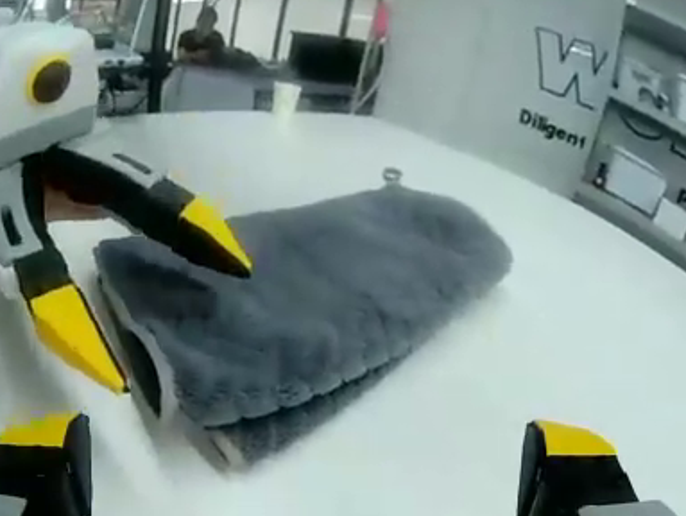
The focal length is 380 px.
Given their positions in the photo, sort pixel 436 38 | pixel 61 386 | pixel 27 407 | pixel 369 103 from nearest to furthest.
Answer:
pixel 27 407 < pixel 61 386 < pixel 436 38 < pixel 369 103

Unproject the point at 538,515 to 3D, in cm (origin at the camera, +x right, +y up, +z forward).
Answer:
(5.2, -6.4, 7.0)

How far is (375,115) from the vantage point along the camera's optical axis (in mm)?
2893

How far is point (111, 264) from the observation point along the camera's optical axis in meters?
0.21

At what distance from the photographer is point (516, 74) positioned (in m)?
2.27

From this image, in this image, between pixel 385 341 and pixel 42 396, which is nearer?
pixel 42 396

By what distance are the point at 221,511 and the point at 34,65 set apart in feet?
0.70

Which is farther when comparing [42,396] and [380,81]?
[380,81]

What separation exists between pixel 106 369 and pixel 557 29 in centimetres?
295.9

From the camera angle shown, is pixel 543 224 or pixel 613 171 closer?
pixel 543 224

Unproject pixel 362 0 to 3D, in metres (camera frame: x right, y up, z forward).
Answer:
(0.293, 2.692, 3.326)

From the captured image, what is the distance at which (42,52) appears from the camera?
0.11m

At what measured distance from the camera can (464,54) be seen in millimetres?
2405

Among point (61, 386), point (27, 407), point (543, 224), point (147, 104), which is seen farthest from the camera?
point (147, 104)

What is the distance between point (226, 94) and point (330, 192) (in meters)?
2.17

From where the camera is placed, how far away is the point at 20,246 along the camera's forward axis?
0.12 meters

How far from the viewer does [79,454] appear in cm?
7.1

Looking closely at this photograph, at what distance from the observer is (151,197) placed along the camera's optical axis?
169 millimetres

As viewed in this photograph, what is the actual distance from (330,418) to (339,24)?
4.28m

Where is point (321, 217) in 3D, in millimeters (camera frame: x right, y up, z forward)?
(-19, 36, 338)

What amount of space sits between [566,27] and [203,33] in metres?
2.88

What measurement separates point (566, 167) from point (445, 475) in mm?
2683

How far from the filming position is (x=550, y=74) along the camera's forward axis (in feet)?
7.00
